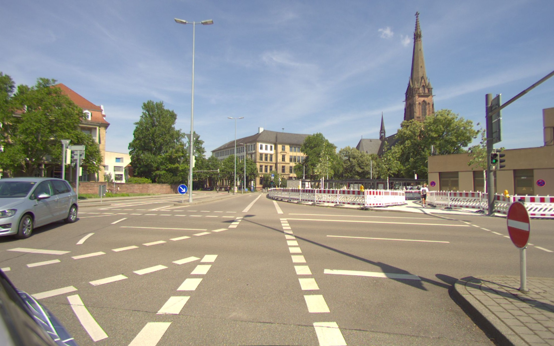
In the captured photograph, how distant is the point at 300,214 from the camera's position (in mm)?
12968

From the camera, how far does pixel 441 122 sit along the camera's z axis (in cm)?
6884

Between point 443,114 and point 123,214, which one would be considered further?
point 443,114

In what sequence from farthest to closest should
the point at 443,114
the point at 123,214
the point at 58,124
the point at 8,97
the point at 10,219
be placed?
the point at 443,114, the point at 58,124, the point at 8,97, the point at 123,214, the point at 10,219

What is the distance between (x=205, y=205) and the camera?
19170 mm

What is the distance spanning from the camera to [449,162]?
28.4 m

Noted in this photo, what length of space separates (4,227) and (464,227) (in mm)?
13168

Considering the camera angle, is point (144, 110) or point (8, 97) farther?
point (144, 110)

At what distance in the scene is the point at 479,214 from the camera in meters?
14.7

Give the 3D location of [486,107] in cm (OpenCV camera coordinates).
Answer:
(1206, -355, 1623)

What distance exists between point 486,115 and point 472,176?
1288 cm

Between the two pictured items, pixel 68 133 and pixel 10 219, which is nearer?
pixel 10 219

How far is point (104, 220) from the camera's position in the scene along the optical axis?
1083 centimetres

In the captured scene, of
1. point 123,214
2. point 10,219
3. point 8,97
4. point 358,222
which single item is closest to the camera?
point 10,219

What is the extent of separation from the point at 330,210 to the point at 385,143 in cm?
1301

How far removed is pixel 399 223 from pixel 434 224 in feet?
3.69

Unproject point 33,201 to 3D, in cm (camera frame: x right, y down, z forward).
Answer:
(-668, 81, 804)

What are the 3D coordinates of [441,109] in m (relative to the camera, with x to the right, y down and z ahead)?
(42.93, -15.43, 73.21)

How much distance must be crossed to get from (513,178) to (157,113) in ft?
225

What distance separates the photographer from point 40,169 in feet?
185

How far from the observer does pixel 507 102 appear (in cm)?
1329

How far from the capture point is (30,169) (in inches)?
1919

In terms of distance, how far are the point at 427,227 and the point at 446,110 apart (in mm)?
76599
